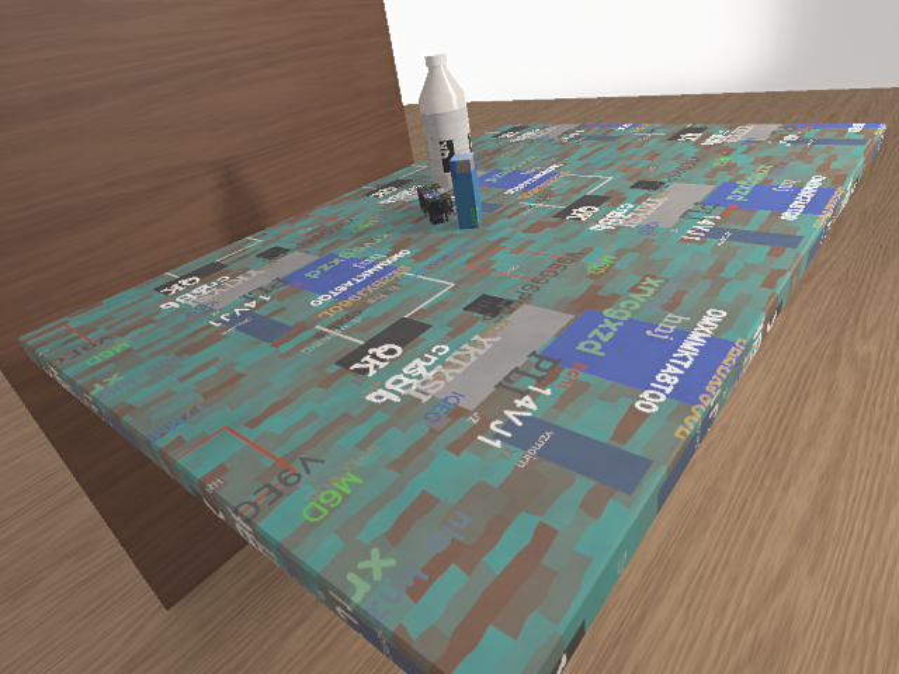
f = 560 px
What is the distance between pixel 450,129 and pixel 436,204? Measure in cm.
16
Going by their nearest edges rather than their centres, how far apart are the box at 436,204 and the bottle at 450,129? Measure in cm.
8
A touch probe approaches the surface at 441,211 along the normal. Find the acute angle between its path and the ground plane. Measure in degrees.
0
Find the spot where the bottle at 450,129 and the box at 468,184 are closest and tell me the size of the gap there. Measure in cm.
15
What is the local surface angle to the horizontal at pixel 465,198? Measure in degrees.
90
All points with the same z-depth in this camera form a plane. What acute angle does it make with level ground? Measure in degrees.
59
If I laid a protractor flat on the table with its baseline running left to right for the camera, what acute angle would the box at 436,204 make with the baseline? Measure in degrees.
76
